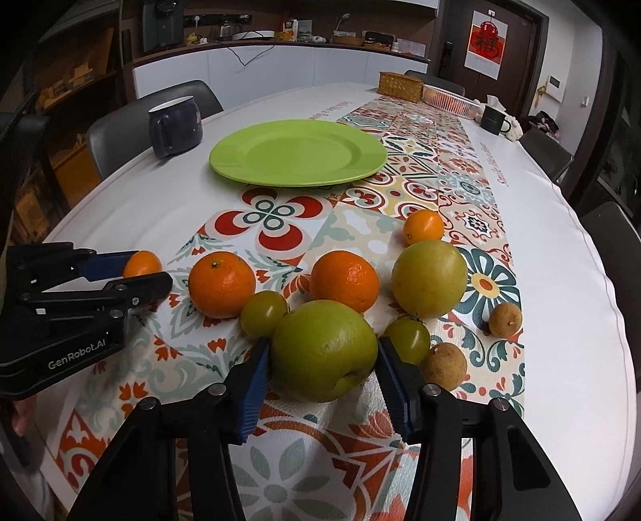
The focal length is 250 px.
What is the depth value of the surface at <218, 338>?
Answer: About 137mm.
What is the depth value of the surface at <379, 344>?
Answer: About 108mm.
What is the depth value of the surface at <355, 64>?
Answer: About 1380mm.
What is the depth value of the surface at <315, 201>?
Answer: About 227mm.
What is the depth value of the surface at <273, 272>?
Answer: About 171mm.
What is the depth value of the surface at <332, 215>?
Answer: About 215mm.
